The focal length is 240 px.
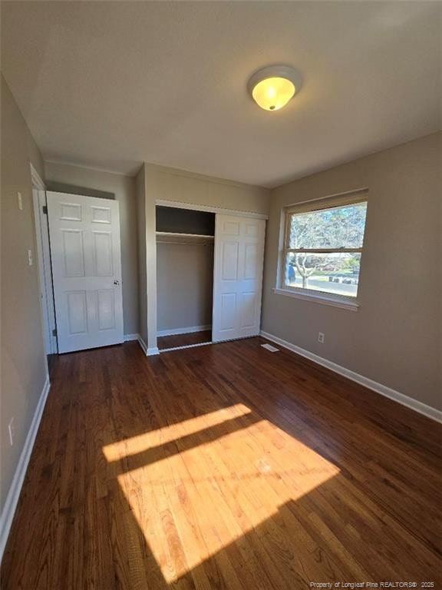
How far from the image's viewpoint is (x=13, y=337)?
4.88 feet

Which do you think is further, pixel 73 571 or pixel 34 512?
pixel 34 512

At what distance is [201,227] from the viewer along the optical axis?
4.05 meters

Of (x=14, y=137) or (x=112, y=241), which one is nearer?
(x=14, y=137)

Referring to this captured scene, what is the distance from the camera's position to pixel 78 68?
1.47 meters

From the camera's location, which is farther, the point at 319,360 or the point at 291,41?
the point at 319,360

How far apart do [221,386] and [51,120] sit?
2874 mm

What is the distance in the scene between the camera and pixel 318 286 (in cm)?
328

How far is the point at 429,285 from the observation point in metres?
2.14

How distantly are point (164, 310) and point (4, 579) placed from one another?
3.20 meters

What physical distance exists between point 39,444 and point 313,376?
262 centimetres

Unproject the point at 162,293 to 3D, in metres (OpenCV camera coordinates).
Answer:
(-0.96, -0.02, 3.99)

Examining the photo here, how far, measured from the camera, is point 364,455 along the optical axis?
5.64 feet

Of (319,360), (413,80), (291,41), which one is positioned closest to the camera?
(291,41)

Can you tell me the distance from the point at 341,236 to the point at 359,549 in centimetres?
272

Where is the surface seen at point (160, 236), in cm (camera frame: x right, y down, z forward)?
(-93, -90, 379)

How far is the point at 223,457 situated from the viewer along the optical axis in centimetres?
169

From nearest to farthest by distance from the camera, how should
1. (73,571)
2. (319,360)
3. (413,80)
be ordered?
(73,571) → (413,80) → (319,360)

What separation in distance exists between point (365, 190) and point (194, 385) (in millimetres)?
2767

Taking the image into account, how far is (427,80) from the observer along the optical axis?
149 cm

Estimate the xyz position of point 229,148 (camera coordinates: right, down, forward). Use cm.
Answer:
(8, -149, 248)

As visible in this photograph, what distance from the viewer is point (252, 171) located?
3.13 meters

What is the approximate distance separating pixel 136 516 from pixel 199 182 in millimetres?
3371
